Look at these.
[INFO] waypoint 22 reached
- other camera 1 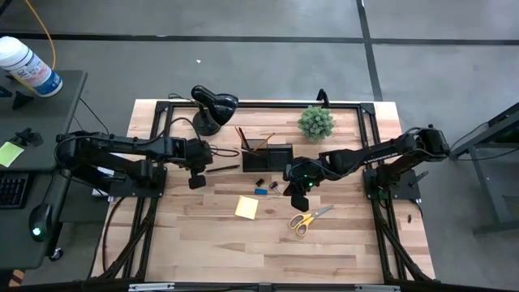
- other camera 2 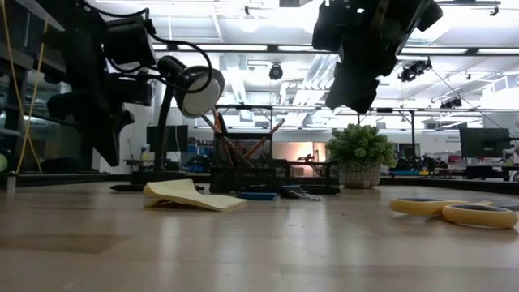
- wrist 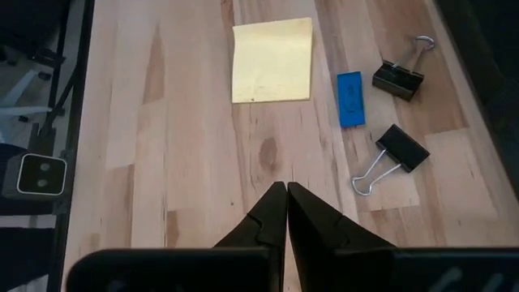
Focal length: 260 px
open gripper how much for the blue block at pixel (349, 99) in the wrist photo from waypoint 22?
2.0 centimetres
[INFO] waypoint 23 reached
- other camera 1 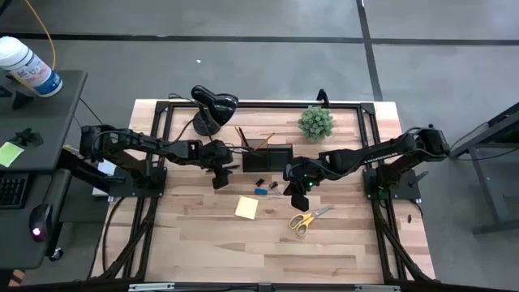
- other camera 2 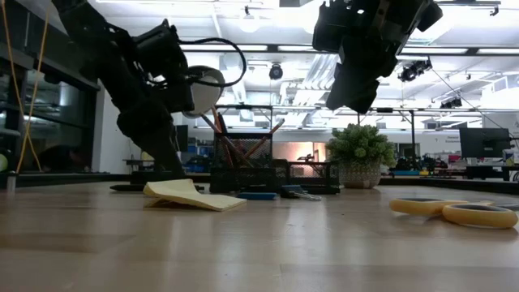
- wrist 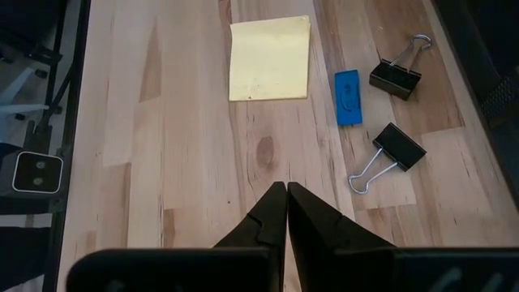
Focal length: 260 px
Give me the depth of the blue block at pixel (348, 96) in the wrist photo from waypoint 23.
21.4 centimetres
